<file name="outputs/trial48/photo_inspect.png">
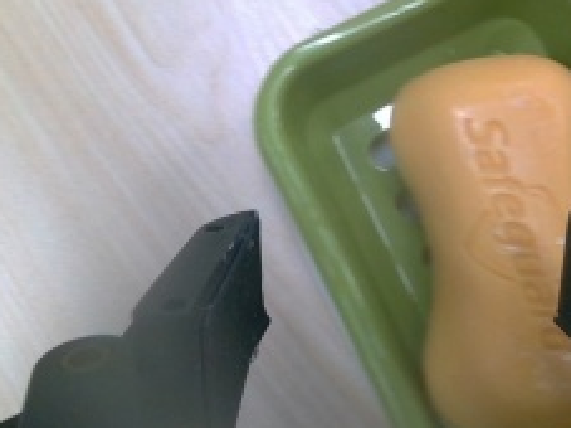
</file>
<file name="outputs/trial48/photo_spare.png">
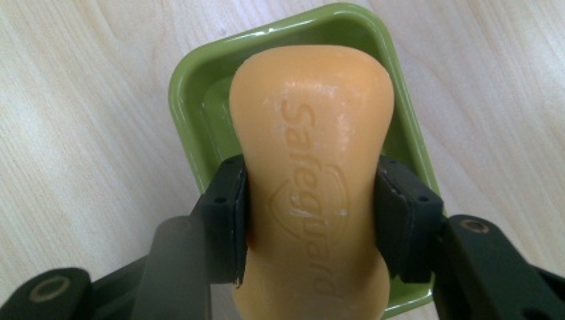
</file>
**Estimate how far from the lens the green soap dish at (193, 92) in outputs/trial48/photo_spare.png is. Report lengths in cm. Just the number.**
11.9

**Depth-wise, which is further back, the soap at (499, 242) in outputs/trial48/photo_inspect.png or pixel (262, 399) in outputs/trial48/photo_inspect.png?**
pixel (262, 399) in outputs/trial48/photo_inspect.png

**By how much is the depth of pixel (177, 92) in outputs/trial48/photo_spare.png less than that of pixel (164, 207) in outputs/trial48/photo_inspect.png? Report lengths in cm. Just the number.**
6.7

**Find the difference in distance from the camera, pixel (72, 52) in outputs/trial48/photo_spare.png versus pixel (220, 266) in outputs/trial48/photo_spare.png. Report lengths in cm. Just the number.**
7.0

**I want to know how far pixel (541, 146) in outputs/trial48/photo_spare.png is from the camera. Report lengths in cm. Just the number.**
15.6

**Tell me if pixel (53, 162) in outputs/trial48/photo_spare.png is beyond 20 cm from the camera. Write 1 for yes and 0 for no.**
0

